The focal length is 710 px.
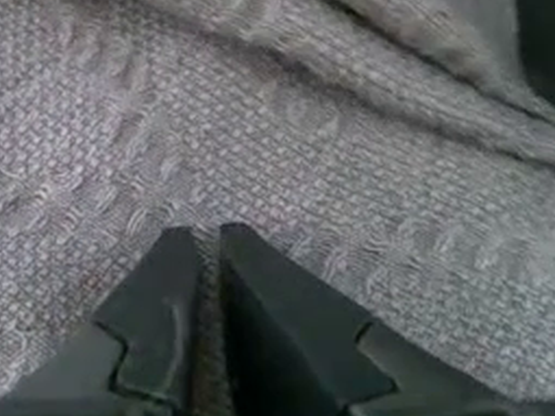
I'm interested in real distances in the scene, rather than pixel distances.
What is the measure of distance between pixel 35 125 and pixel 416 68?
0.063 metres

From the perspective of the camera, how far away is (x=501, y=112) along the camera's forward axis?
0.119m

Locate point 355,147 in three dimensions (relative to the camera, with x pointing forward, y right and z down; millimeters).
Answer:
(118, 12, -10)

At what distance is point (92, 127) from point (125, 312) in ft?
0.155

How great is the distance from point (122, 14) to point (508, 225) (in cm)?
7.2

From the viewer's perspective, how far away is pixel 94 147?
112 millimetres

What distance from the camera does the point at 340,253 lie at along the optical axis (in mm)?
113

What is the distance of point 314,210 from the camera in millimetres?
115

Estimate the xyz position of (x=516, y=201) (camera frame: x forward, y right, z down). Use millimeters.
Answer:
(118, 36, -1)

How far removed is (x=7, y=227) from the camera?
0.107 meters

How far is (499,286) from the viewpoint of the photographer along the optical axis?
0.113 m

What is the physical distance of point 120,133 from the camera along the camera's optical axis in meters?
0.113

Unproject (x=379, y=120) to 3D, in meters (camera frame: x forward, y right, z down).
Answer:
(0.120, 0.016, -0.015)

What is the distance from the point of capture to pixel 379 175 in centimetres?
11.7

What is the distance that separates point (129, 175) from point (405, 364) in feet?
0.193

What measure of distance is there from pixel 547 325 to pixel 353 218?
31 mm

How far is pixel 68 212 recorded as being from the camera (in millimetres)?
109

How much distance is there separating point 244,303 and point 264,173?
0.110 feet
